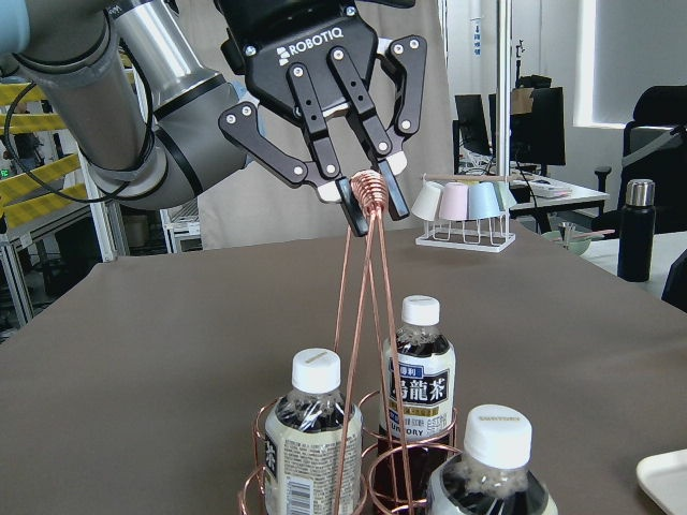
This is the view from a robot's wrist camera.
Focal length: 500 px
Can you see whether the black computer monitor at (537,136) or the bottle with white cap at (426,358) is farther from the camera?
The black computer monitor.
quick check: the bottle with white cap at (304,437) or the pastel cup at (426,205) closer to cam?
The bottle with white cap.
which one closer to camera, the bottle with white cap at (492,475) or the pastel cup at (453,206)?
The bottle with white cap.
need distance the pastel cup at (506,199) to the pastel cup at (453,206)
Approx. 14.1 cm.
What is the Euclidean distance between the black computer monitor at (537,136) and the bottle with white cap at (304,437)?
Approx. 214.7 cm.
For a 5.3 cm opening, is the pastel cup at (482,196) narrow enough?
No.
